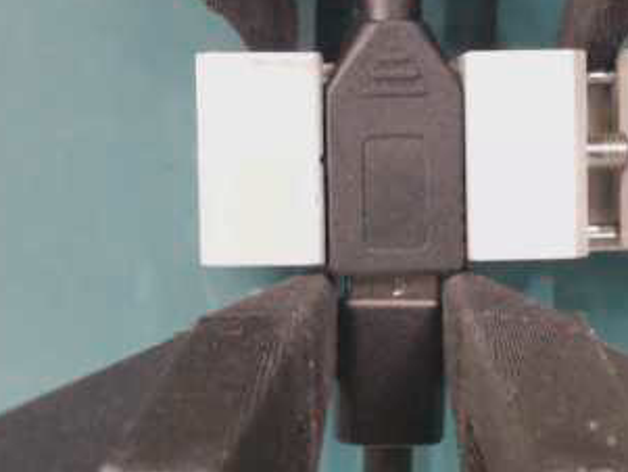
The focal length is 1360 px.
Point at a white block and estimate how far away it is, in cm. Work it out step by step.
Location: (261, 99)
Edge pixels: (260, 53), (260, 264)
Span in the image = 264 - 53 = 211 px
Actual span ≈ 2.2 cm
Distance from the camera = focal length * actual span / span in the image = 1360 * 2.2 / 211 = 14.2 cm
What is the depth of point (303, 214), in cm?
14.1
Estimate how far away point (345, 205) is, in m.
0.14
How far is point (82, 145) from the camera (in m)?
0.17
